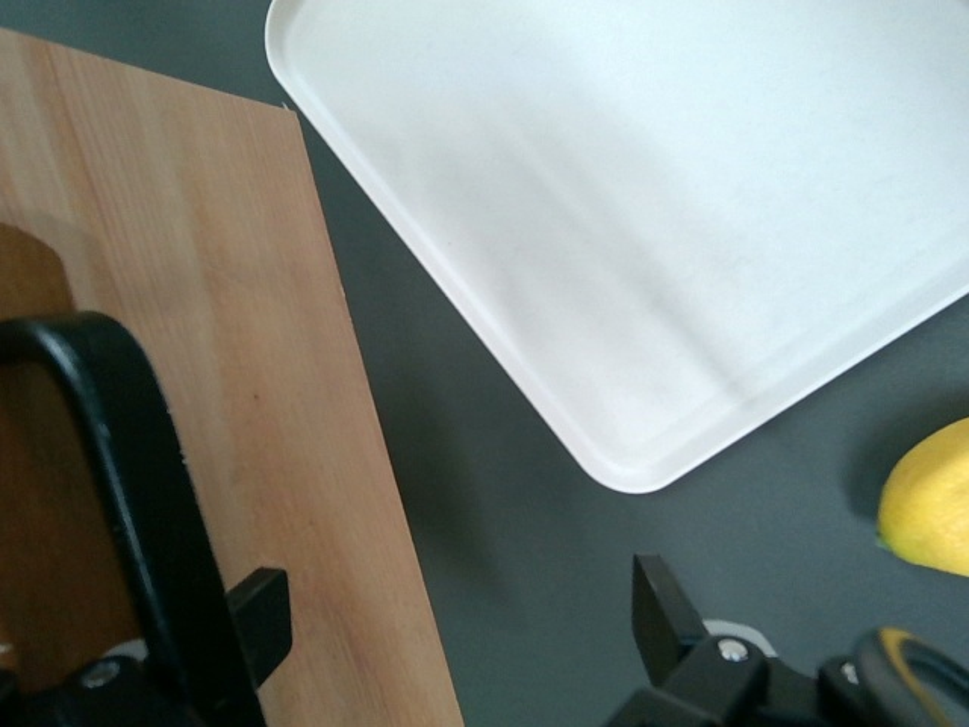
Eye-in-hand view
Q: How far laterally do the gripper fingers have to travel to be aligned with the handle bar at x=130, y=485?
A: left: 46 millimetres
